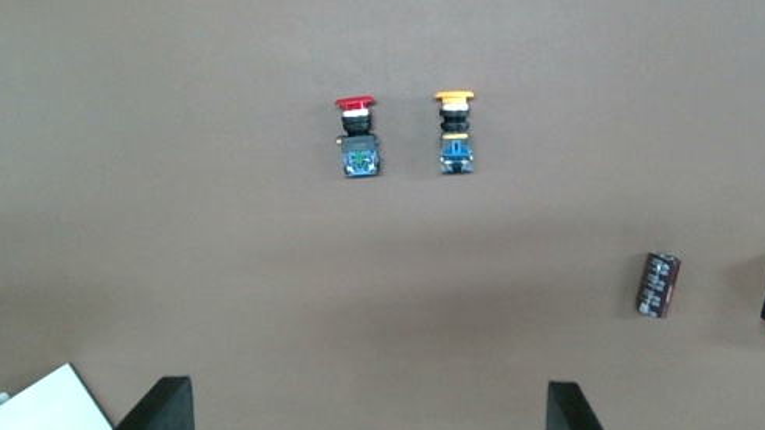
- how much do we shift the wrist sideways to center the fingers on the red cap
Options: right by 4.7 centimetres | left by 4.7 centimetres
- left by 4.7 centimetres
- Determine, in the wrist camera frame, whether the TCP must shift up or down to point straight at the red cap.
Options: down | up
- up
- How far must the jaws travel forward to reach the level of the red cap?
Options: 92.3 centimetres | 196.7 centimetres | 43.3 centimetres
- 43.3 centimetres
